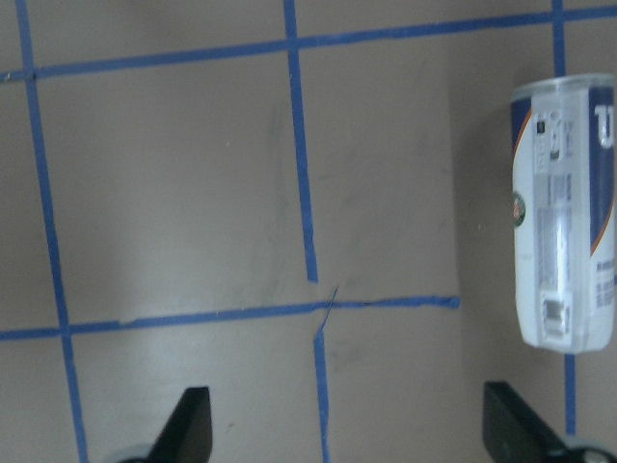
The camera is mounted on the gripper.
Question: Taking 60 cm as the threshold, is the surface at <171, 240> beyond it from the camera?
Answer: no

